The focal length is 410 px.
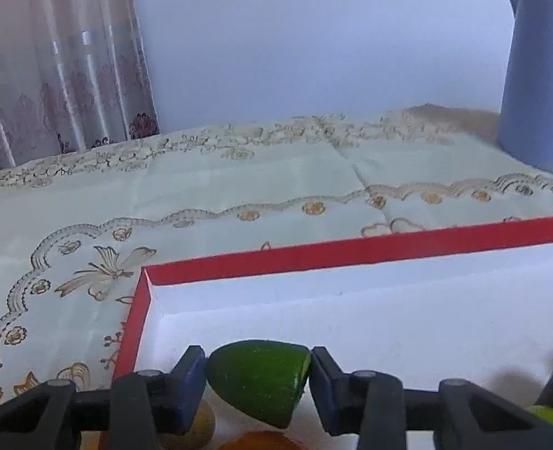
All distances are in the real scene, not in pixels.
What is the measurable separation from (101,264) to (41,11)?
0.902 m

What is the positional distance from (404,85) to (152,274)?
97.5 cm

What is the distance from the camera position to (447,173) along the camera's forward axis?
0.386 metres

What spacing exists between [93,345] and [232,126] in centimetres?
38.0

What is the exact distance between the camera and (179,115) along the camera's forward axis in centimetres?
122.1

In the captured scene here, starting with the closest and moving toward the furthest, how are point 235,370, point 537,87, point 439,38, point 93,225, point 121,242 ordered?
point 235,370 → point 121,242 → point 93,225 → point 537,87 → point 439,38

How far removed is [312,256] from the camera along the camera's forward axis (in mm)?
230

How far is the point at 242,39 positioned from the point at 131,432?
1.132m

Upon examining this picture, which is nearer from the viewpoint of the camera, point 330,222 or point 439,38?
point 330,222

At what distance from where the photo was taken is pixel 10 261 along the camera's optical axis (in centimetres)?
30.2

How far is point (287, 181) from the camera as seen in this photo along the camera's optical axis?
38.6 cm

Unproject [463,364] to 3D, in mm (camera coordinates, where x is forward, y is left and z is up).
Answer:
(187, -96, -69)

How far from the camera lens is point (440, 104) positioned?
3.327 ft

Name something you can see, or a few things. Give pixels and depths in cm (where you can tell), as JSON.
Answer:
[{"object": "small yellow fruit", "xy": [197, 428]}, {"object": "red-rimmed white tray", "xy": [360, 250], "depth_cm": 23.2}]

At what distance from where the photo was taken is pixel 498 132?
0.456 meters

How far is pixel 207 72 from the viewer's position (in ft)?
3.703

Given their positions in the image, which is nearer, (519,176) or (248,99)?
(519,176)

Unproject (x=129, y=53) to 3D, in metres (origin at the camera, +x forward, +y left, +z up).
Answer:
(1.124, 0.436, 0.525)
